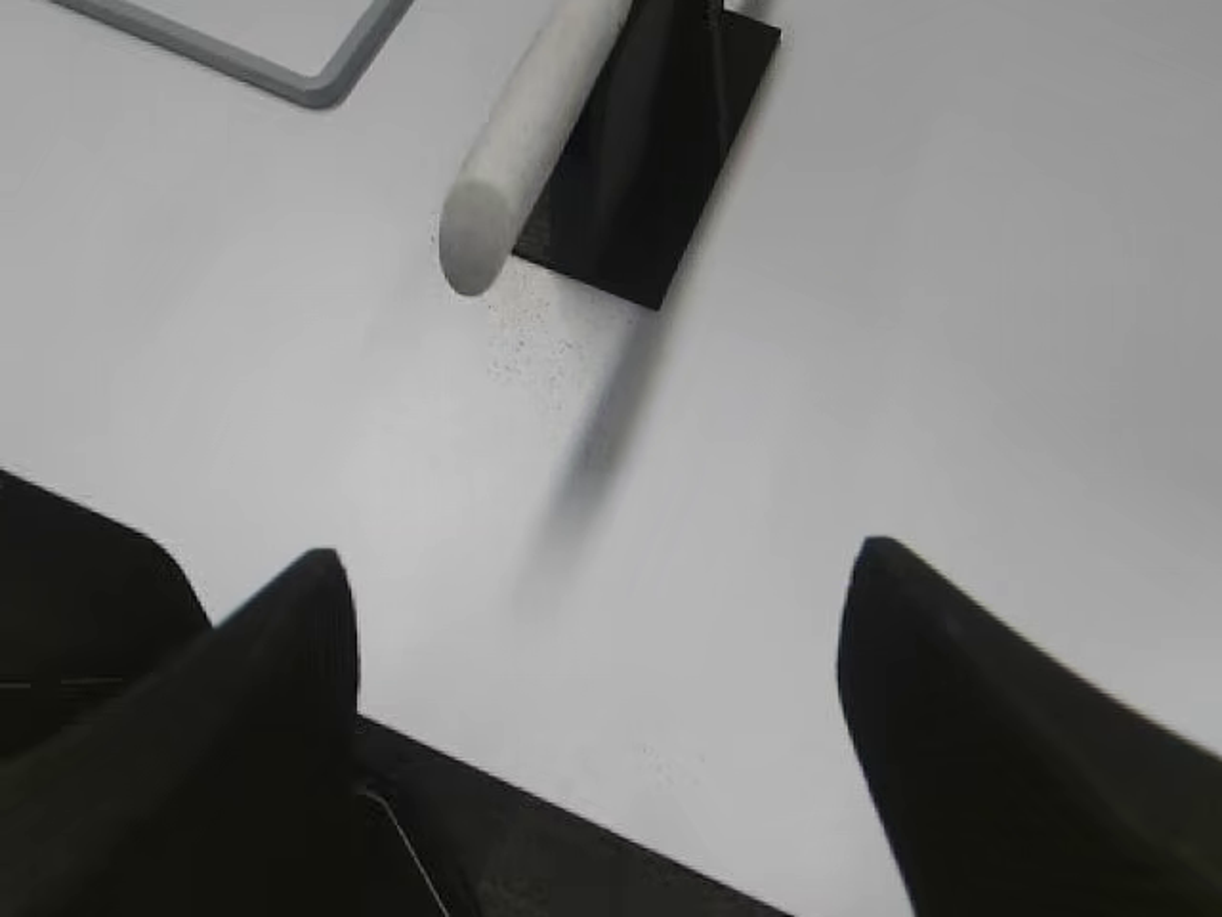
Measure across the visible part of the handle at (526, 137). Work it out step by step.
Actual size ≈ 2.1 cm
Edge pixels: (489, 118), (559, 154)
Size in pixels = √((559 − 489)² + (154 − 118)²) = 79 px
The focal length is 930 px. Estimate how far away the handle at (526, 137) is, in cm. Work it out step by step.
Depth = focal length × actual size / size in pixels = 930 × 2.1 / 79 = 24.7 cm
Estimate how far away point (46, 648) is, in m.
0.325
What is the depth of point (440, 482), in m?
0.351
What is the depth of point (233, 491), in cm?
34.5
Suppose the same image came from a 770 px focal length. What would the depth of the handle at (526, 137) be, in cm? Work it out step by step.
Depth = focal length × actual size / size in pixels = 770 × 2.1 / 79 = 20.5 cm
